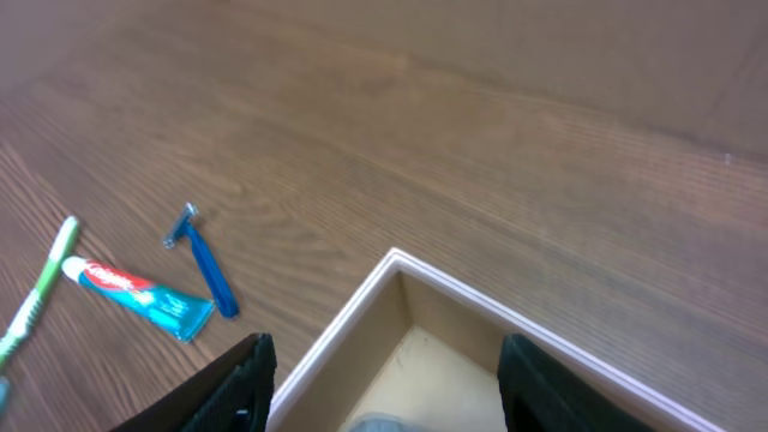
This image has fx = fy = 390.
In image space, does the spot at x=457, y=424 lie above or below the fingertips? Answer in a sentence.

The spot at x=457, y=424 appears below the fingertips in the camera image.

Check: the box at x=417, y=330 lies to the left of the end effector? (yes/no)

No.

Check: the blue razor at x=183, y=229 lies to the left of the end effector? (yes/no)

Yes.

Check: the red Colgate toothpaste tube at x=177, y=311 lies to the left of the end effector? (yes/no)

Yes.

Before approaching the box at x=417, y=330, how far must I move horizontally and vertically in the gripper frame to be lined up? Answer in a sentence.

In the gripper's own frame, pointing the fingers straight at the box at x=417, y=330 calls for a shift of 2.5cm to the right and 11.7cm down.

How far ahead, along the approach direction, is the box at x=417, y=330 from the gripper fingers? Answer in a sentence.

For the fingertips to be even with the box at x=417, y=330, the arm must advance 14.3cm.

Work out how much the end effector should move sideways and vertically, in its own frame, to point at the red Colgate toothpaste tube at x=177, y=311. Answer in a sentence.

The sideways and vertical offset from the gripper's axis to the red Colgate toothpaste tube at x=177, y=311 is 15.9cm to the left and 12.2cm down.

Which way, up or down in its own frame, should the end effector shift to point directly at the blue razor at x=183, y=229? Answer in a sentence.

For pointing at the blue razor at x=183, y=229, the required vertical shift in the gripper frame is down.

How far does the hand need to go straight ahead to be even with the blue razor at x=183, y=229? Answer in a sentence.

The along-axis distance from the fingertips to the blue razor at x=183, y=229 works out to 24.7cm.

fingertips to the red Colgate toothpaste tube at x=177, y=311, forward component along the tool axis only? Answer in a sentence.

To be level with the red Colgate toothpaste tube at x=177, y=311, the gripper must still advance 16.9cm.

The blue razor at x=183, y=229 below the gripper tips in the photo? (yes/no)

No.

